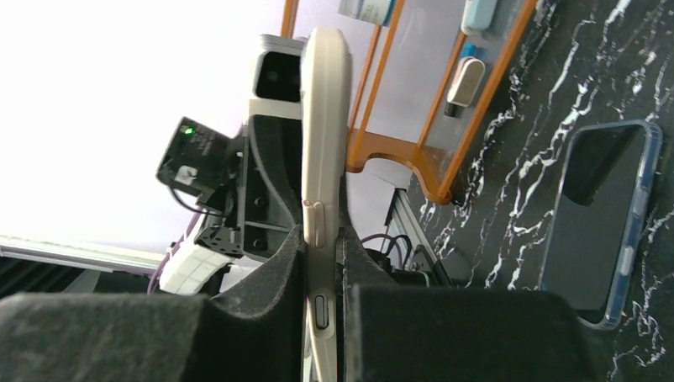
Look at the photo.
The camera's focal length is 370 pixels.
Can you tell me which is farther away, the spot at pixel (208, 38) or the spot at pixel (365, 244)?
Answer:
spot at pixel (365, 244)
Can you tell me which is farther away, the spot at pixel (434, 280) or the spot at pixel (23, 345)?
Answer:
spot at pixel (434, 280)
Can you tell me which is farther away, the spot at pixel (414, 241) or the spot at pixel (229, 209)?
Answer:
spot at pixel (414, 241)
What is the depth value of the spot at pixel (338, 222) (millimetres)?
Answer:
121
